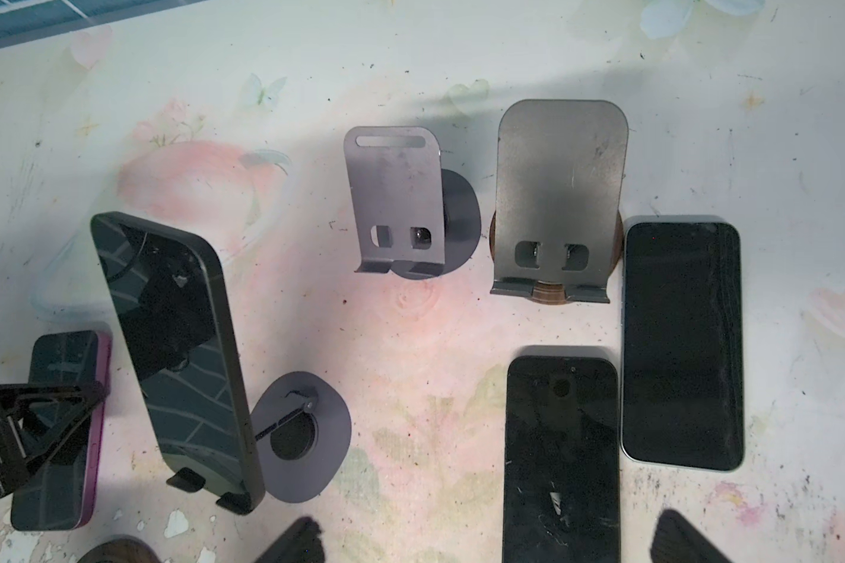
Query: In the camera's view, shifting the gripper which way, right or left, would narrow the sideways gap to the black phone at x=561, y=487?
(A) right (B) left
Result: (A)
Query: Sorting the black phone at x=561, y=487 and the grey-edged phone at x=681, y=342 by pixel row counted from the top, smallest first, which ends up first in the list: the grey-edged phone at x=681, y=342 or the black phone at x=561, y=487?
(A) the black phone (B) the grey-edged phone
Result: (B)
